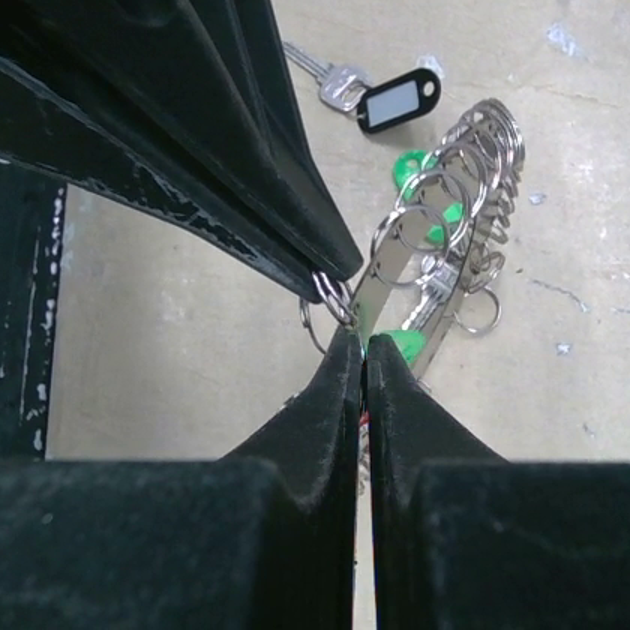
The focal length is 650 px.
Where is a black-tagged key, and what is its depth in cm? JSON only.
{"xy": [401, 98], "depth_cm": 29.9}
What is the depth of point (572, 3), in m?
0.330
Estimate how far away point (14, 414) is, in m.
0.286
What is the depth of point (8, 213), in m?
0.309
